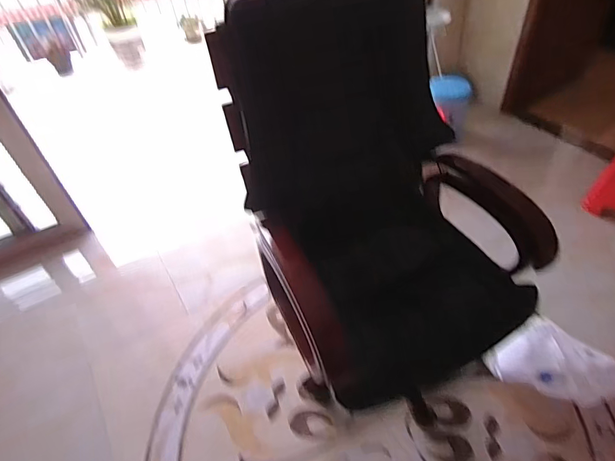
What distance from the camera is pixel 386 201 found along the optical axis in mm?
1370

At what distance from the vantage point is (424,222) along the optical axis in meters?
1.402

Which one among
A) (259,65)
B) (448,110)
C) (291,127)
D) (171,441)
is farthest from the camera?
(448,110)

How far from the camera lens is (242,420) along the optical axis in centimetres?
137.5

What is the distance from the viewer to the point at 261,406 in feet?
4.593

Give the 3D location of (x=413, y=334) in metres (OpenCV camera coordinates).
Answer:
(0.375, 0.367, 1.396)

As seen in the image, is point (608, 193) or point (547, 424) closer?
point (547, 424)

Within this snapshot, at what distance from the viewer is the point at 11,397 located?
1562mm

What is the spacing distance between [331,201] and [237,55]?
534 mm

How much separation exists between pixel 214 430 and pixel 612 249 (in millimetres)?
1740

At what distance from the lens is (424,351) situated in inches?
54.43

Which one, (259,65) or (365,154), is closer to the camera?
(259,65)

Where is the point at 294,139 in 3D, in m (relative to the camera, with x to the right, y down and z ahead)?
(-0.037, -0.278, 1.211)

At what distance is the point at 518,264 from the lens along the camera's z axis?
1.093m

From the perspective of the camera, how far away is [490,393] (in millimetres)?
1360

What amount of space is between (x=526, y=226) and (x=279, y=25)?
2.726 ft

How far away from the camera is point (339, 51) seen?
112.1cm

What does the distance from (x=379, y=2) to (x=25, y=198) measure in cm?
175.9

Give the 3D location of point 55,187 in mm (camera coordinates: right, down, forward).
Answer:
(-1157, -200, 1920)

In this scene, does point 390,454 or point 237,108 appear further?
point 390,454

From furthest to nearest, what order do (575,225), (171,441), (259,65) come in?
(575,225) > (171,441) > (259,65)

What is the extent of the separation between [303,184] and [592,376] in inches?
43.69

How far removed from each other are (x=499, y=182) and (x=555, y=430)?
84.7cm
